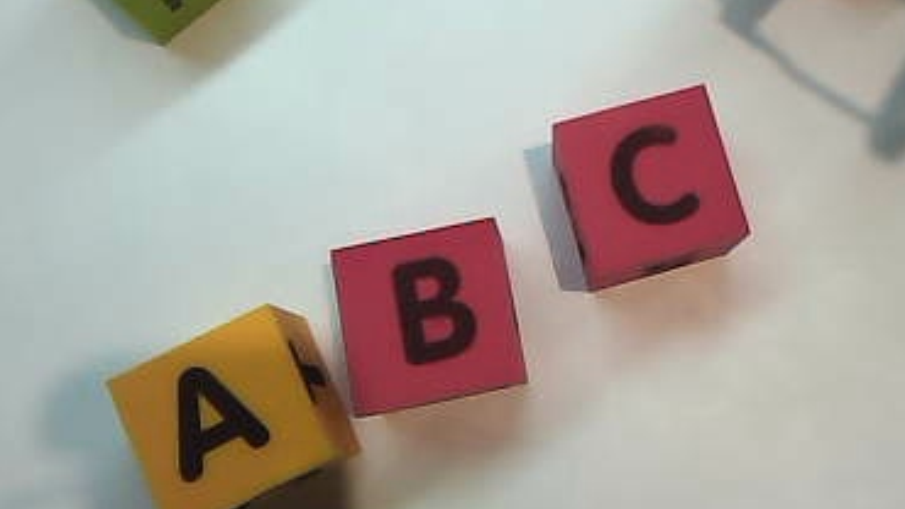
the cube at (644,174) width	5.1cm
